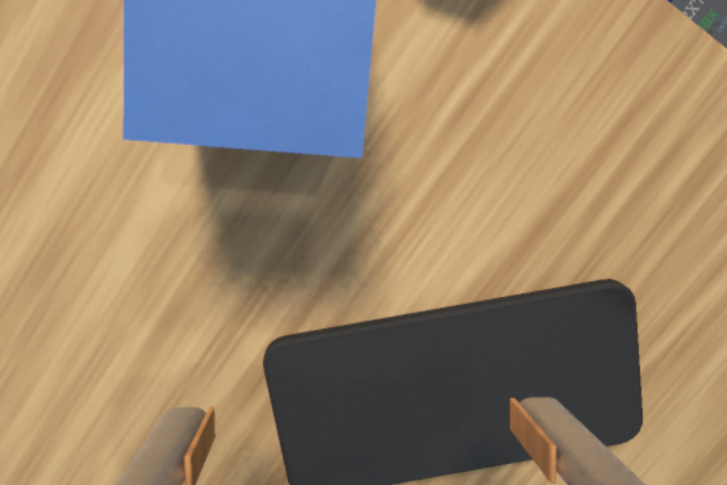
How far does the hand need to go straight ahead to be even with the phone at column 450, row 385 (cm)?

8.2cm

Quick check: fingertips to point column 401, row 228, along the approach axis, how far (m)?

0.078m

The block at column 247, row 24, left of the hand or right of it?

left

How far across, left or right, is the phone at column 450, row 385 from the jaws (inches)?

1.7in to the right

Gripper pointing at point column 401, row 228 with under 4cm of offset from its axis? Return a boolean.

false

